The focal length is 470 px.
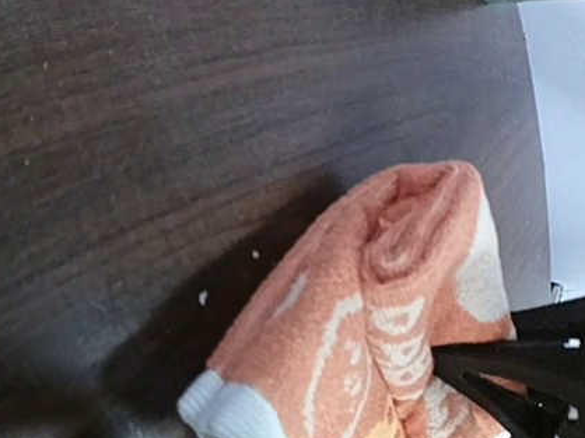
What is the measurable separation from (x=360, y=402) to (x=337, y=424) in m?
0.01

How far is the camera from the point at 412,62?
0.21 metres

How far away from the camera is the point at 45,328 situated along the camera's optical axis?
8.5cm

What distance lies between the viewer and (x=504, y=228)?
0.33 metres

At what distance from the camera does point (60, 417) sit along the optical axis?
0.280 feet

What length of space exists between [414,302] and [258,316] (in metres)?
0.05

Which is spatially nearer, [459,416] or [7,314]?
[7,314]

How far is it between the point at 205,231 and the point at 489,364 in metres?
0.11

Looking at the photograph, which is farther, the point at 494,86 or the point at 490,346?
the point at 494,86

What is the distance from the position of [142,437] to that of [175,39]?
0.323 ft

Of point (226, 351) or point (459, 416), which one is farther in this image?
point (459, 416)

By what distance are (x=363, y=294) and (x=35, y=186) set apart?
0.09m

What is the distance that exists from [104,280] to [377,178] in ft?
0.30

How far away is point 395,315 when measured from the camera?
0.13 meters

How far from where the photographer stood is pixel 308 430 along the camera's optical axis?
112 mm

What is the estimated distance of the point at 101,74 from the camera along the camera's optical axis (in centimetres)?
9.7

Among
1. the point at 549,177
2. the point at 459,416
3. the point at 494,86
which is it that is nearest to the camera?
the point at 459,416

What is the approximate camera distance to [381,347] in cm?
13.9

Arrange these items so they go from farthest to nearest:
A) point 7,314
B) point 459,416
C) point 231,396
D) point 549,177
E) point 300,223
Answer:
point 549,177 > point 459,416 > point 300,223 > point 231,396 > point 7,314

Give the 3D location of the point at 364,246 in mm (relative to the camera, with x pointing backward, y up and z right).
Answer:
(-133, -8, 21)

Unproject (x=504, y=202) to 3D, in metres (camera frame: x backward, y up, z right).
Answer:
(-0.328, 0.016, 0.158)

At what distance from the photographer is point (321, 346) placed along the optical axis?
4.54 inches

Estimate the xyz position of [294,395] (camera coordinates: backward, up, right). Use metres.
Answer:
(-0.106, -0.042, 0.001)
